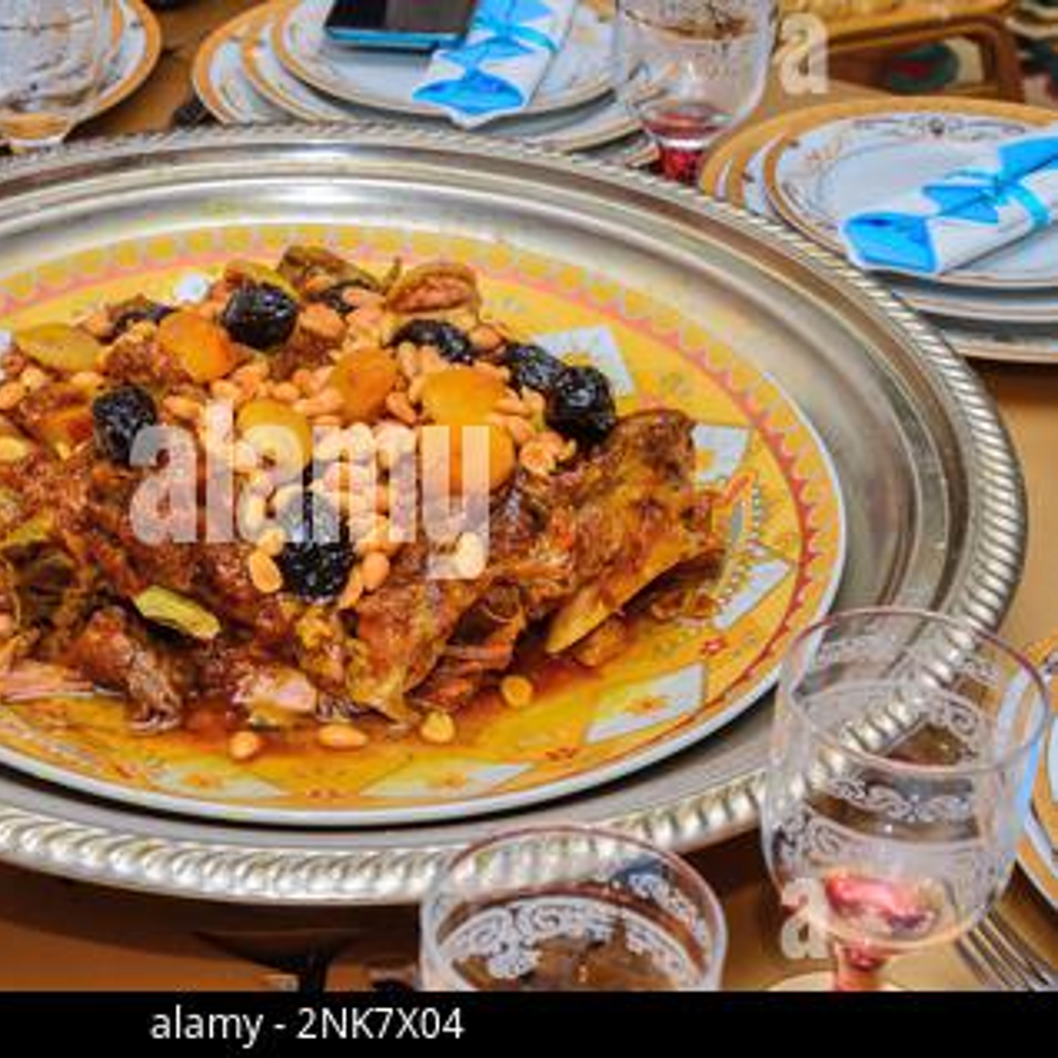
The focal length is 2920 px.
1. Which is closest to the camera between the drinking glass at (x=896, y=783) and the black prune at (x=317, y=550)?
the drinking glass
2. Distance of the yellow and red patterned plate at (x=307, y=786) from the lens? A rough figure will do. Spell it out.
thirty-nine inches
3. Depth of the cooked meat dish from the viewer? A rough figure will do. Spell it out.
forty-one inches
4. Please report the distance between the lens and the spot at pixel (x=597, y=643). A rough figure will do. Spell it out.
forty-two inches
5. What depth does the camera see the spot at pixel (x=134, y=713) at? A rough figure will do. Spell it out.
forty-one inches
